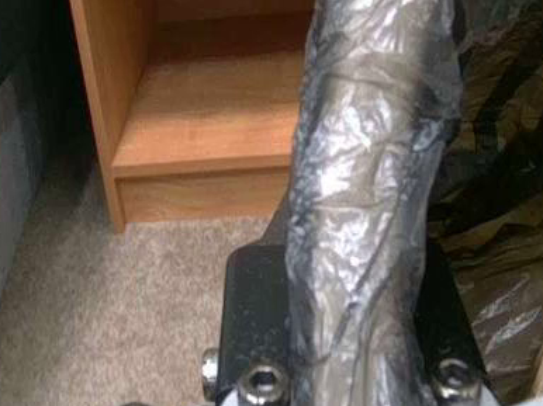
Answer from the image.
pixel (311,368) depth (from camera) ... 102 mm
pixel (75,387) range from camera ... 630 mm
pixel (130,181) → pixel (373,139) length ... 676 mm
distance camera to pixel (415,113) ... 110 mm
